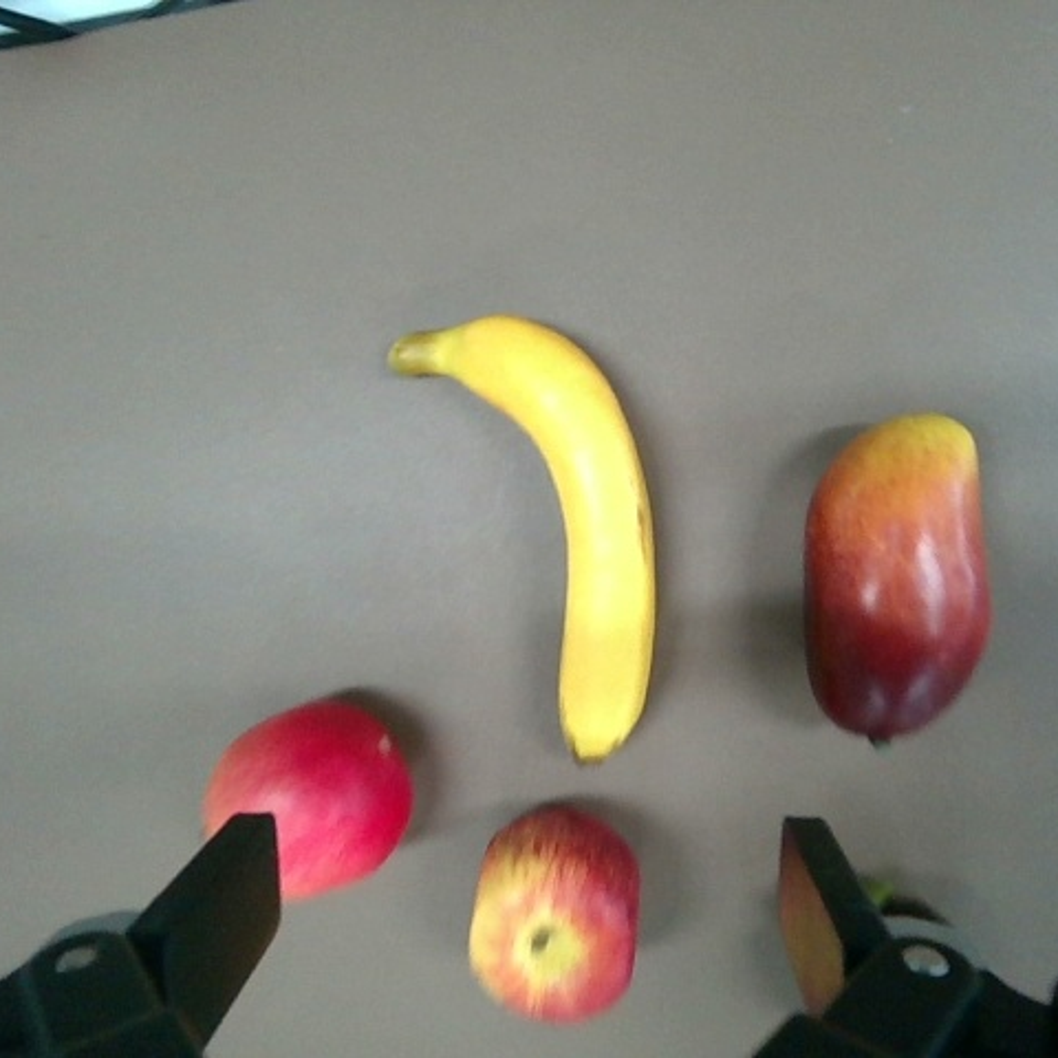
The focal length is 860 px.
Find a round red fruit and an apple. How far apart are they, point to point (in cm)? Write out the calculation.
Round red fruit: at (309, 790), depth ≈ 31.6 cm
Apple: at (556, 909), depth ≈ 31.3 cm
Offset in the image plane ≈ 10.1 cm
Depth offset = 31.6 − 31.3 = 0.3 cm
Straight-line distance = √(offset in the image plane² + depth offset²) = √(10.1² + 0.3²) = 10.1 cm
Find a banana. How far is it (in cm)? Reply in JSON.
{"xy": [580, 516], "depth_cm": 32.4}
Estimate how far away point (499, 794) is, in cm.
37.7
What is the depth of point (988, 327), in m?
0.337
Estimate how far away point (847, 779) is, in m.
0.359
